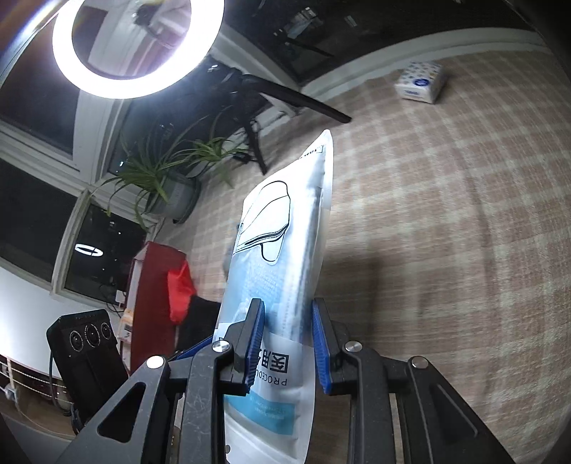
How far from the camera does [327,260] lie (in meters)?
0.234

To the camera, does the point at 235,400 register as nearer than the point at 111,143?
Yes

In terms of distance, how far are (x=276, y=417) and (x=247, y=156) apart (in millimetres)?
447

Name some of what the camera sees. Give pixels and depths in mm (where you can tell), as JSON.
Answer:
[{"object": "red bag", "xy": [180, 289], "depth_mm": 361}, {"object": "tissue pack", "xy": [421, 82], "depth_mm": 175}, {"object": "red box", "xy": [150, 286], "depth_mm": 404}, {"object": "plant", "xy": [161, 171], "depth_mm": 474}, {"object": "ring light", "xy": [136, 46]}]

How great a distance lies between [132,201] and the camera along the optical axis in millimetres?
712

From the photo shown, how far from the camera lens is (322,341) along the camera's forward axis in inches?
3.22

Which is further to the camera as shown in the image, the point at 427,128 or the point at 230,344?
the point at 427,128

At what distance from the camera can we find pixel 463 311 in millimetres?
128

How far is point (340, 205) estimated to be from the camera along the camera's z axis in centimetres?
24.4

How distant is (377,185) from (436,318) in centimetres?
14.9

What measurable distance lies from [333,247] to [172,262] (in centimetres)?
38.6

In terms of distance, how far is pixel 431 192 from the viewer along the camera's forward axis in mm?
175

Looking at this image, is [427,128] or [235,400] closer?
[235,400]

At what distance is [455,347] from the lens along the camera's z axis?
0.122 meters

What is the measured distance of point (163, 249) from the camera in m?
0.446

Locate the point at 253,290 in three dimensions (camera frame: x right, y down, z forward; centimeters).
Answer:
(-2.0, 2.7, 13.8)

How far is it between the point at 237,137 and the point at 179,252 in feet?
1.024

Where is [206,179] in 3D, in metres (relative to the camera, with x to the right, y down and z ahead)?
(-0.221, -0.193, 0.569)
